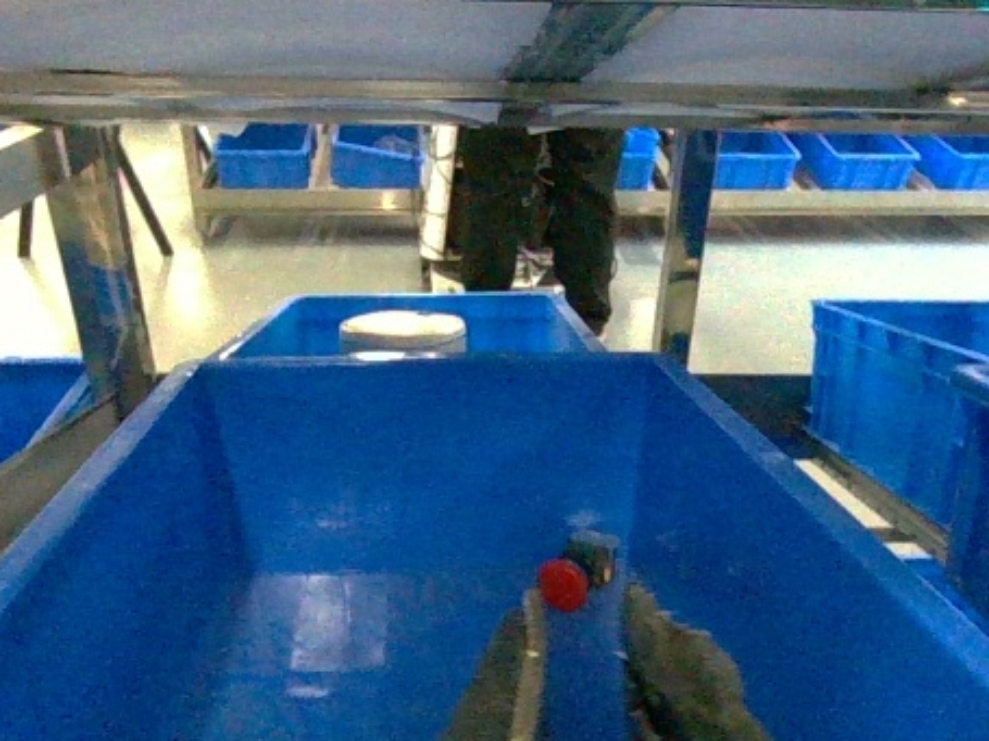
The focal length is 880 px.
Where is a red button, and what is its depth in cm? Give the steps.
Location: (566, 583)
Edges: (543, 564), (583, 604)
Size in the image = sqrt((583 - 543)^2 + (604 - 564)^2) = 57 px
True size: about 4.0 cm
Distance = focal length * true size / size in the image = 880 * 4.0 / 57 = 61.8 cm
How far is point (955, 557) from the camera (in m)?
0.677
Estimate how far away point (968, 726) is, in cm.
27.7
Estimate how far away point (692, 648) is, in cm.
8.7
